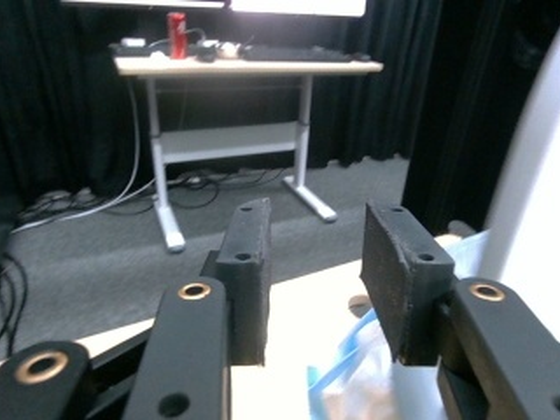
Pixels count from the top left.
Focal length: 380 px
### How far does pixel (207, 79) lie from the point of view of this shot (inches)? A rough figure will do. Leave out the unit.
68

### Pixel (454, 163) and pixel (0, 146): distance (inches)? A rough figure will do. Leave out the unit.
74

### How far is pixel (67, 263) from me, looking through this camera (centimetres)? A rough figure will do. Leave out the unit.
146

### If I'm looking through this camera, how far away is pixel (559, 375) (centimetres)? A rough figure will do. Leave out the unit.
5

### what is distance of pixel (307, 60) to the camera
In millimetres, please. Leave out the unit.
1485

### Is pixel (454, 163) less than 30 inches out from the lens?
No

